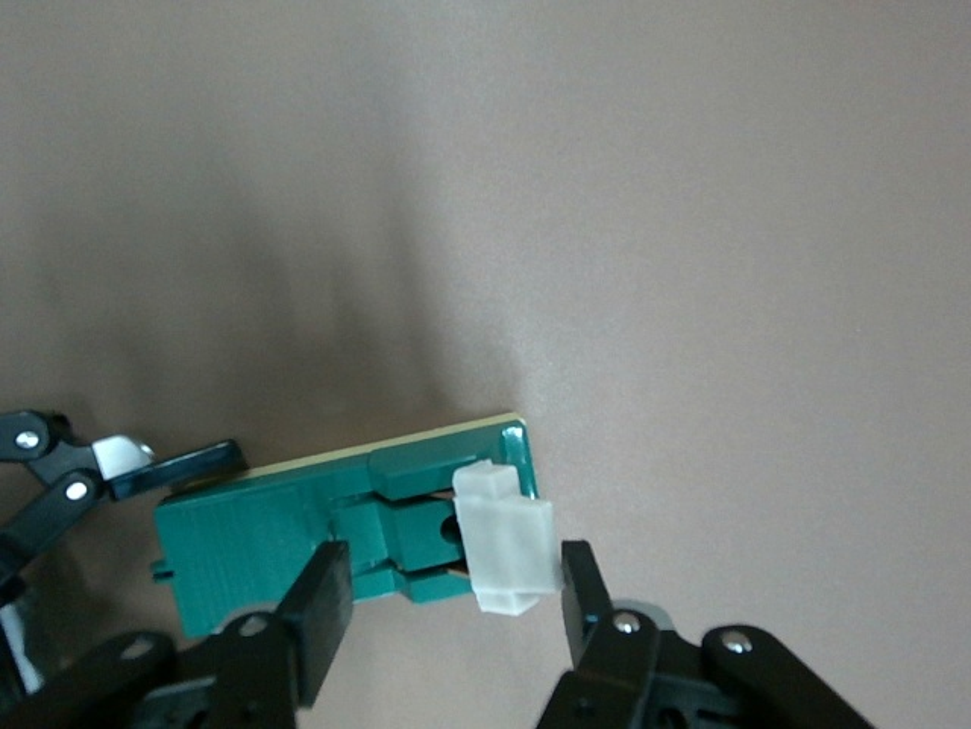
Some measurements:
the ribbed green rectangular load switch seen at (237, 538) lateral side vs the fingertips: Left
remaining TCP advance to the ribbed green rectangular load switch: 21 mm
